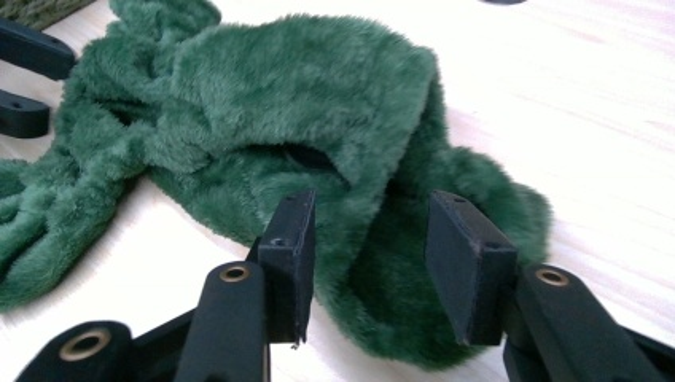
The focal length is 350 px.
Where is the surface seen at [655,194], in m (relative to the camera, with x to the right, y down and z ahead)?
(0.148, 0.002, 0.159)

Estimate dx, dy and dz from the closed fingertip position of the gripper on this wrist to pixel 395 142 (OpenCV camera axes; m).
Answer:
(0.013, -0.024, 0.014)

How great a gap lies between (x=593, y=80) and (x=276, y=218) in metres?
0.210

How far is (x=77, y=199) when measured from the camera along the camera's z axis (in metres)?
0.168

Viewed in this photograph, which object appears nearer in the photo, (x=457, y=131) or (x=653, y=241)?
(x=653, y=241)

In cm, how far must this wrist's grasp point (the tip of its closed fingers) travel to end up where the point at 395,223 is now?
2.8

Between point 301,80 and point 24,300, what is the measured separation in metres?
0.161

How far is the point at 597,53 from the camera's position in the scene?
8.18 inches

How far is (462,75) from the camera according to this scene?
212 mm

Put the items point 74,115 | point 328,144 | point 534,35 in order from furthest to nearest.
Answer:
point 534,35, point 74,115, point 328,144

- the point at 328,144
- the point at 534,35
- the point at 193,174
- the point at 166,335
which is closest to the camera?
the point at 166,335

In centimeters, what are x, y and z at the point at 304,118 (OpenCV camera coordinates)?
(-1.3, -2.9, 13.9)

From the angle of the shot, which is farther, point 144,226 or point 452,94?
point 452,94

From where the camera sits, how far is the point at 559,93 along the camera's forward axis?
0.643 ft

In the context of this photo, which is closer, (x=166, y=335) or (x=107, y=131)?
(x=166, y=335)

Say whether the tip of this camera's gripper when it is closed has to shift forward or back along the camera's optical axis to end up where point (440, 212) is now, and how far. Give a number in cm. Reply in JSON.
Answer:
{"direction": "back", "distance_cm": 2.3}

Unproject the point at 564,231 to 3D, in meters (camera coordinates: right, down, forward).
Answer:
(0.103, 0.019, 0.156)

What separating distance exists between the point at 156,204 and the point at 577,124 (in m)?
0.231

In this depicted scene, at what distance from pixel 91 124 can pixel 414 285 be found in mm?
181

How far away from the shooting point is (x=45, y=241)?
6.35 inches

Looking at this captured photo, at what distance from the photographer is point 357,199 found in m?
0.117

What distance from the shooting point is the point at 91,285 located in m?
0.168

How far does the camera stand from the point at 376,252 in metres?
0.127

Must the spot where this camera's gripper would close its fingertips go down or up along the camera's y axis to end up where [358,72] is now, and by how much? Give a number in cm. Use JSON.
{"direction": "up", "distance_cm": 5.3}

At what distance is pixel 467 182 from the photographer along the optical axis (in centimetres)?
11.3

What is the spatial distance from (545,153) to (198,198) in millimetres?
175

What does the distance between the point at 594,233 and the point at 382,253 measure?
4.06 inches
